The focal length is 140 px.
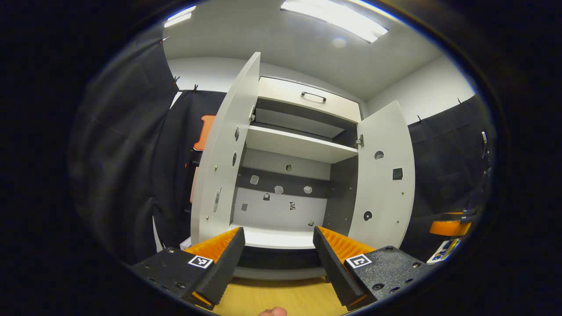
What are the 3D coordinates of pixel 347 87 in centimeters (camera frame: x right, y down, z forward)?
(116.2, -141.3, 190.9)

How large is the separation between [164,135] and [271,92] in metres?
0.772

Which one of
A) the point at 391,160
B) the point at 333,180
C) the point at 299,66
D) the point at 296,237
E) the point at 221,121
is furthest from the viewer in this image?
the point at 299,66

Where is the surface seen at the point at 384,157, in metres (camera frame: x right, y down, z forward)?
(0.333, -0.011, 0.355)

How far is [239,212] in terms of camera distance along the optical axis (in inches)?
27.32

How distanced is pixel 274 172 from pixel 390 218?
2.012 ft

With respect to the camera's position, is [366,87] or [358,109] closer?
[358,109]

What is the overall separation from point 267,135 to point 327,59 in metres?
1.922

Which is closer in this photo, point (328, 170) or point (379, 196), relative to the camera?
point (379, 196)

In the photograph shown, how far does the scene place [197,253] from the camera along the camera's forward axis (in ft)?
0.221

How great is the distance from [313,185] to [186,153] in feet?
2.795

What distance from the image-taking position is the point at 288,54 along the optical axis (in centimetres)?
148.5

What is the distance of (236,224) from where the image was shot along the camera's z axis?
636 mm

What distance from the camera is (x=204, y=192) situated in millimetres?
176

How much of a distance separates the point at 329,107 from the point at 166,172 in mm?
1012

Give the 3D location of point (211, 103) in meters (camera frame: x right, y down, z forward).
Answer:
(-0.520, -0.489, 0.897)

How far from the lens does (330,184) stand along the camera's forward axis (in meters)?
0.774

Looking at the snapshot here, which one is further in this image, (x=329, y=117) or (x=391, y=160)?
(x=329, y=117)

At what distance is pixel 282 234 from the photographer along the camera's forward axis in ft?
1.904

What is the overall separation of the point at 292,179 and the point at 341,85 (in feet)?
7.083

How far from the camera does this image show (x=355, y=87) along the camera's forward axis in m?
1.838

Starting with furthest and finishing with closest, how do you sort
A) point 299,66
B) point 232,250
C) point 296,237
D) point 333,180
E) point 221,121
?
point 299,66 > point 333,180 > point 296,237 > point 221,121 > point 232,250

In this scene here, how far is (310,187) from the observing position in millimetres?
782
